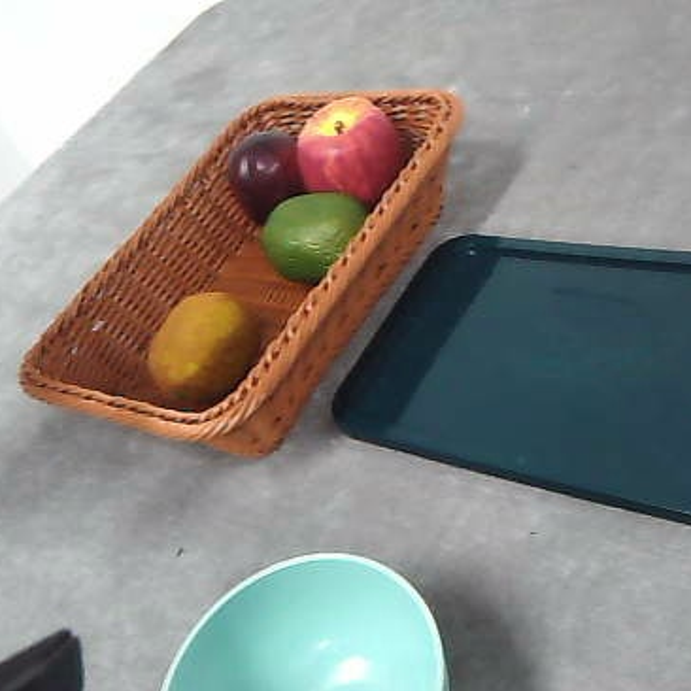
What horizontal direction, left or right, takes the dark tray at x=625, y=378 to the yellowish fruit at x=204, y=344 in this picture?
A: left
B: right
A
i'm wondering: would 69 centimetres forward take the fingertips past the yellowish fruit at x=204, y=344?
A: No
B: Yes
B
